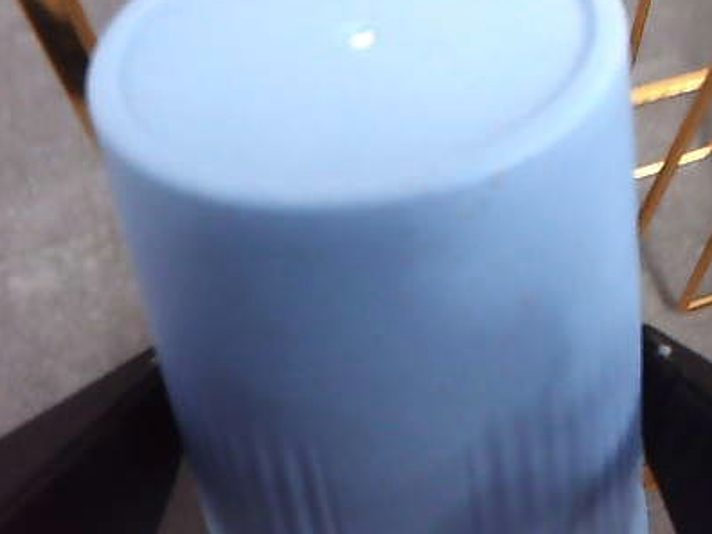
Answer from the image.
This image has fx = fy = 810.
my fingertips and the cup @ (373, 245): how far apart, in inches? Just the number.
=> 2.6
